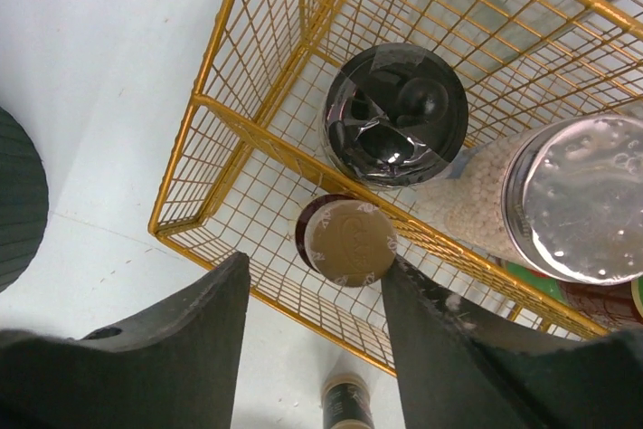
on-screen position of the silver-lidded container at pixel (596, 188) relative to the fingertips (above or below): Above.
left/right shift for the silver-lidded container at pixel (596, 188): 9.3 cm right.
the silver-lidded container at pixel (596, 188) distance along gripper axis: 0.5 cm.
